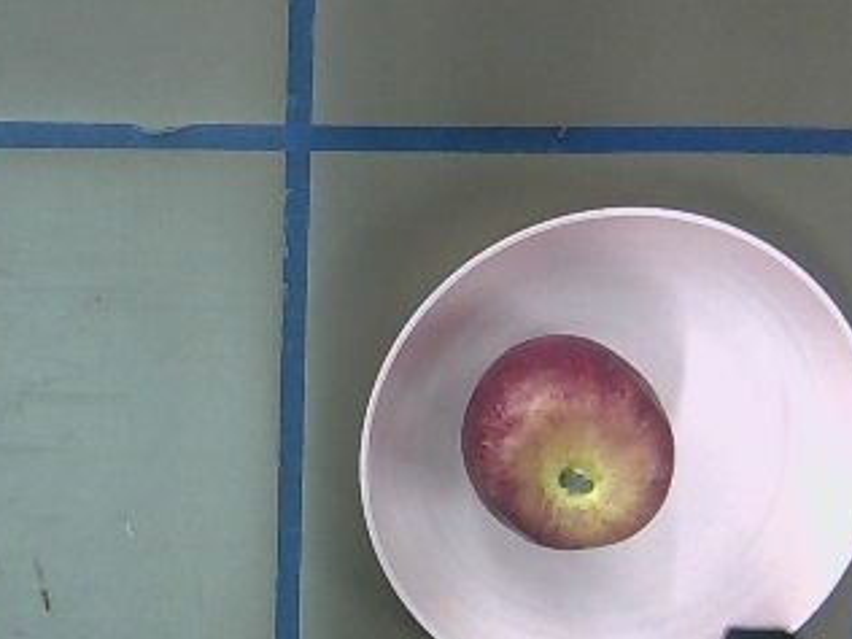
**Question:** open gripper how much for the apple seen at <567, 432>? Use mm.
**Answer:** 77 millimetres.

